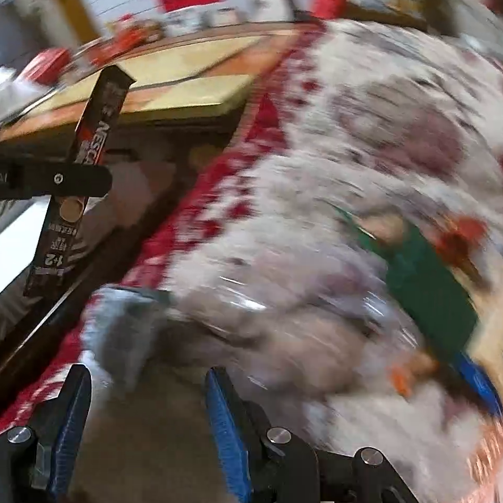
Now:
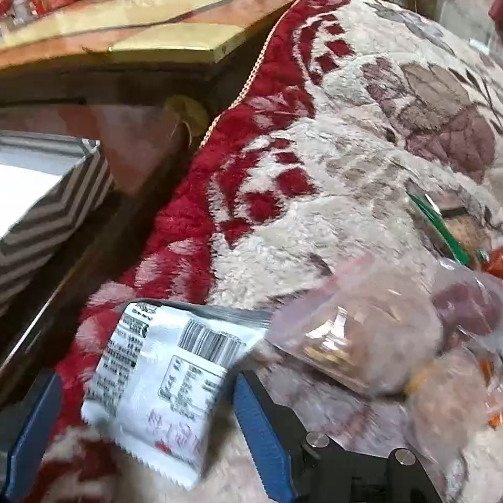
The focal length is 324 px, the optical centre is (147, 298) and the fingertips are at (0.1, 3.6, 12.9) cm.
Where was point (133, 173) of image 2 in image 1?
[132, 214]
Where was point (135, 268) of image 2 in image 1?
[123, 275]
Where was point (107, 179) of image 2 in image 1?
[110, 219]
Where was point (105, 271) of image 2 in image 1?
[105, 277]
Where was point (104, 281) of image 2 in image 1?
[103, 283]
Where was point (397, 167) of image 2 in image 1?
[339, 183]
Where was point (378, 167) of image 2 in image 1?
[319, 186]
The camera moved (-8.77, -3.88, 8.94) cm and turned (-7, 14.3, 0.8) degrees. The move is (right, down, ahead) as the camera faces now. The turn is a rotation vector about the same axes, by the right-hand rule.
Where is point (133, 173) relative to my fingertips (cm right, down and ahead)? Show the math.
In image 1: (132, 214)
Lens distortion: small
Without the rotation = (132, 214) rotated by (7, -14.3, -0.8) degrees = (44, 166)
Disparity in x = 44 − 133 = -89 px
Pixels from centre = 44 − 147 = -103 px
Depth = (focal length × move right − pixels from centre × move ahead) ÷ disparity = (324 × (-8.77) − (-103) × 8.94) ÷ (-89) = (-2841.48 − (-920.82)) ÷ (-89) = -1920.66 ÷ (-89) = 21.6 cm
Right of the camera ≈ -1.0 cm
Down from the camera ≈ -8.8 cm
From the fingertips = (right, down, depth) − fingertips = (-1.0, -8.8, 21.6) − (0.1, 3.6, 12.9) = (-1.1, -12.4, 8.7) cm
If I closed now, would that point be between the fingertips? no
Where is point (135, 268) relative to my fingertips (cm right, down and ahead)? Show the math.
In image 1: (123, 275)
Lens distortion: small
Without the rotation = (123, 275) rotated by (7, -14.3, -0.8) degrees = (36, 233)
Disparity in x = 36 − 135 = -99 px
Pixels from centre = 36 − 147 = -111 px
Depth = (focal length × move right − pixels from centre × move ahead) ÷ disparity = (324 × (-8.77) − (-111) × 8.94) ÷ (-99) = (-2841.48 − (-992.34)) ÷ (-99) = -1849.14 ÷ (-99) = 18.7 cm
Right of the camera = (x − centre x) × depth ÷ focal length = (135 − 147) × 18.7 ÷ 324 = -0.7 cm
Down from the camera = (y − centre y) × depth ÷ focal length = (268 − 298) × 18.7 ÷ 324 = -1.7 cm
From the fingertips = (right, down, depth) − fingertips = (-0.7, -1.7, 18.7) − (0.1, 3.6, 12.9) = (-0.8, -5.3, 5.8) cm
If I closed now, would that point be between the fingertips? no
